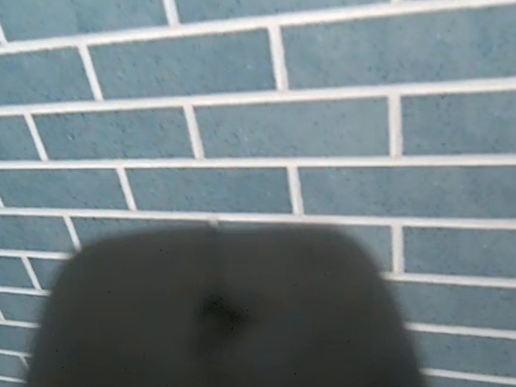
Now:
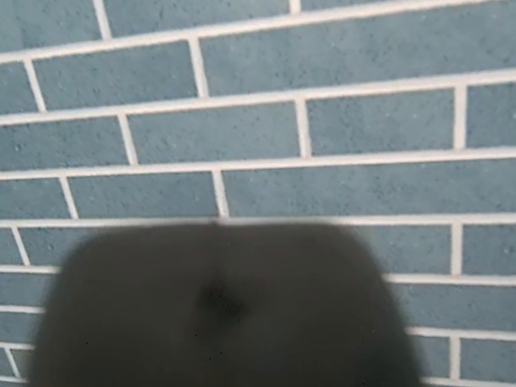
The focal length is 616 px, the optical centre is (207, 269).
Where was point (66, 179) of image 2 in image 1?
[124, 170]
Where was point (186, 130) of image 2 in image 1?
[260, 124]
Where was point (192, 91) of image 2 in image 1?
[269, 83]
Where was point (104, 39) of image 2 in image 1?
[171, 25]
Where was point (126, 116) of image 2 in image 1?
[193, 107]
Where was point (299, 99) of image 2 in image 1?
[393, 95]
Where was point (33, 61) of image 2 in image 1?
[88, 47]
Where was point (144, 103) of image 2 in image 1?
[214, 94]
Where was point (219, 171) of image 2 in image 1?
[296, 167]
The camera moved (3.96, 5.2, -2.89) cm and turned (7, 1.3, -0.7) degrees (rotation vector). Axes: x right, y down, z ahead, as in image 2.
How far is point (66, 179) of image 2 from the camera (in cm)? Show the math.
Same point in image 1: (124, 170)
Lens distortion: small, but non-square pixels can throw off triangulation
Estimated depth ≈ 47.5 cm
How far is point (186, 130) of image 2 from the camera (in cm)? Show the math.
Same point in image 1: (260, 124)
Lens distortion: small, but non-square pixels can throw off triangulation
Estimated depth ≈ 42.0 cm
